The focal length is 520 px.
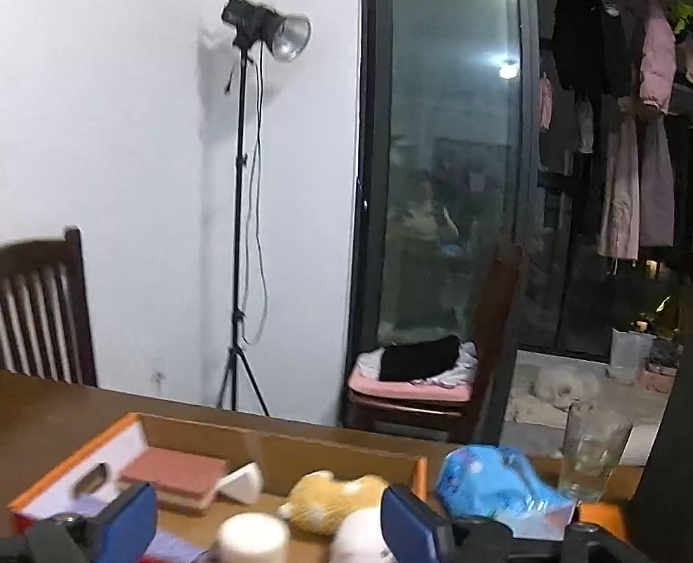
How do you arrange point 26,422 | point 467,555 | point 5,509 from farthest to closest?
point 26,422 > point 5,509 > point 467,555

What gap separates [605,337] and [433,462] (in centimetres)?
324.7

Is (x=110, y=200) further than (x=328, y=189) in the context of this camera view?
No

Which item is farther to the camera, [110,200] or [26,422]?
[110,200]

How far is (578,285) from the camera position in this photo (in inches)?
131.06

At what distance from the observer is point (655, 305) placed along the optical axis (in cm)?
322.0

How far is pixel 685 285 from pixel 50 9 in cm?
371.2

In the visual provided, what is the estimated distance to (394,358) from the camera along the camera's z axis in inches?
70.67

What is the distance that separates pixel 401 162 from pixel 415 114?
20.3 centimetres

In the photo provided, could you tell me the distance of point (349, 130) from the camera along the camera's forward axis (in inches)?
74.45

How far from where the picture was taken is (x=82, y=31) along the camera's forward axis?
1166 mm

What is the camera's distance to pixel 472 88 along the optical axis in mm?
1935

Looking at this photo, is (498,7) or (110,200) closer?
(110,200)

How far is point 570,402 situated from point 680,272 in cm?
117.3

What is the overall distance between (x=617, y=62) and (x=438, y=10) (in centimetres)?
97.3

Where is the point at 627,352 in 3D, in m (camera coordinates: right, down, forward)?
(1.985, 0.405, 3.268)

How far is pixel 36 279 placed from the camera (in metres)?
1.052

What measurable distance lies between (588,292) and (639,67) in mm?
1646

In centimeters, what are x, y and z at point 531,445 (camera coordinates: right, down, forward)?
(90.5, 74.1, 230.0)

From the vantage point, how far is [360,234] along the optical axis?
2.017m

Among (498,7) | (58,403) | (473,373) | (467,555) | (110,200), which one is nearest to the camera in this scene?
(467,555)

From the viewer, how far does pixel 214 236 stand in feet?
6.637

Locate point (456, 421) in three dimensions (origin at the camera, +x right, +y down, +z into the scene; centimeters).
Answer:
(36.1, 43.9, 162.2)
